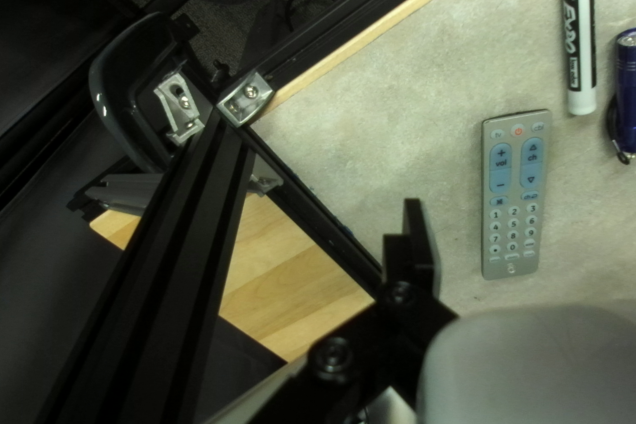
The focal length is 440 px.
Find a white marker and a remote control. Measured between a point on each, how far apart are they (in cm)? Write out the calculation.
White marker: at (584, 84), depth ≈ 29.3 cm
Remote control: at (515, 132), depth ≈ 30.8 cm
Difference across the image ≈ 5.0 cm
Depth difference = 30.8 - 29.3 = 1.5 cm
Straight-line distance = √(difference across the image² + depth difference²) = √(5.0² + 1.5²) = 5.2 cm
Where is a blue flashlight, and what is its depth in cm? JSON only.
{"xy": [630, 110], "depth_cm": 30.6}
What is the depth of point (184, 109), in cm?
25.7
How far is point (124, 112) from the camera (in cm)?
28.0
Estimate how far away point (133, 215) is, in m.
0.318
